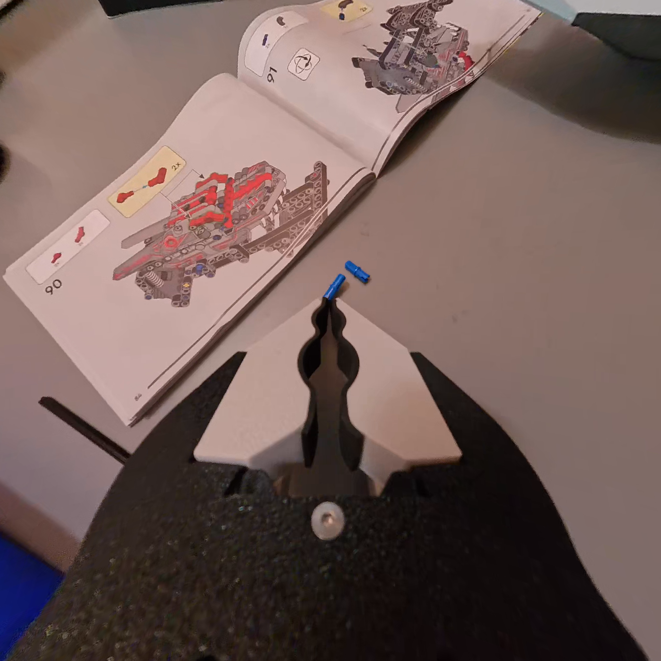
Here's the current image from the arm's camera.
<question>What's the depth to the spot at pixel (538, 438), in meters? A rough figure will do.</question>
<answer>0.13</answer>
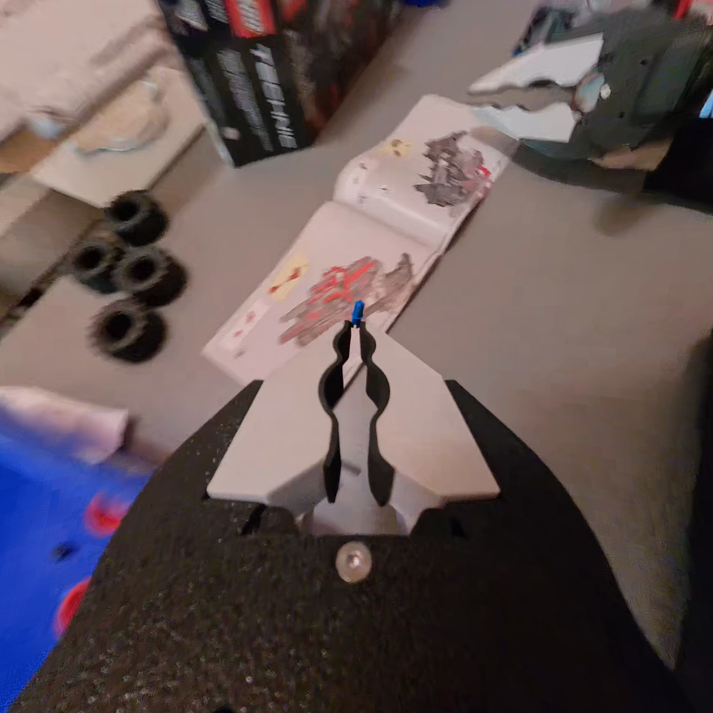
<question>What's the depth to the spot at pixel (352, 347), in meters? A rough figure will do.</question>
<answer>0.13</answer>
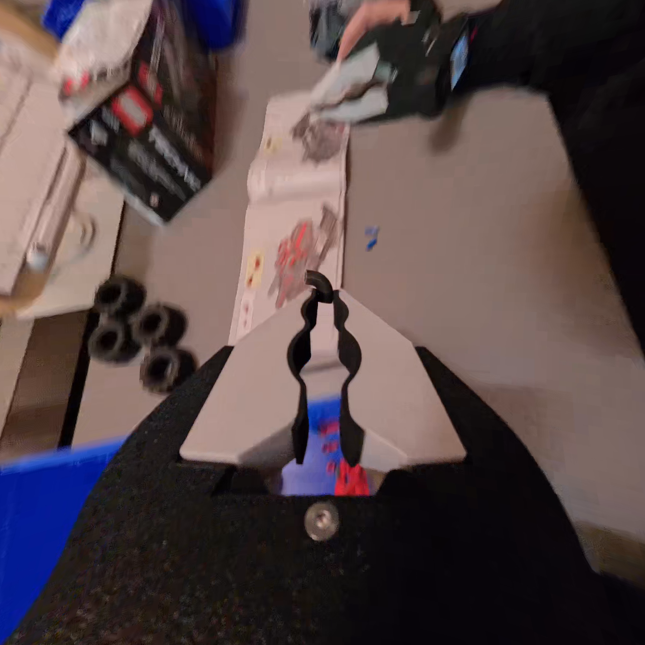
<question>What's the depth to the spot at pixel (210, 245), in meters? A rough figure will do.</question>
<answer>0.38</answer>
